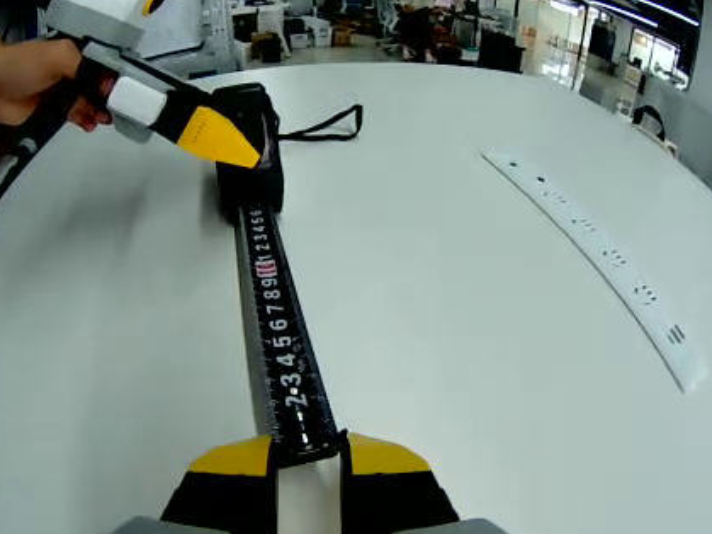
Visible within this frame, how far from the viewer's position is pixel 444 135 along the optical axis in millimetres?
380

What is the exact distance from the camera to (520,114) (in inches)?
19.19

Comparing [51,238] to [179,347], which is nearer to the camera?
[179,347]

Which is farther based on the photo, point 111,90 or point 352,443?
point 111,90

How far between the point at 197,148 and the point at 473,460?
0.216 metres

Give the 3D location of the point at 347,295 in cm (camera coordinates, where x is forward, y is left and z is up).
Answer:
(20.1, 0.5, -1.6)

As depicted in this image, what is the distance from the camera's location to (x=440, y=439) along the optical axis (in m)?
0.143

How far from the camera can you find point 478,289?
8.30 inches

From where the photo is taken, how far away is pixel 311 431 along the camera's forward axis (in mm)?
112

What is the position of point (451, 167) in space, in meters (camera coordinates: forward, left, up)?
(0.323, -0.091, 0.093)

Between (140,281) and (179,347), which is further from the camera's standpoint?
(140,281)

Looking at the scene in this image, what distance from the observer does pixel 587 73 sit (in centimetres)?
398.8

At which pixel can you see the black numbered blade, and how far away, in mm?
[272,305], 155 mm

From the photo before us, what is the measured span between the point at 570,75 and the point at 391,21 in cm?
291.2

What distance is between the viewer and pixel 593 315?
0.658 ft

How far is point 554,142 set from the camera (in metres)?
0.419

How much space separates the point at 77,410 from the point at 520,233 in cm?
30.9

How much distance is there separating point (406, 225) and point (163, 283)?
0.167 meters
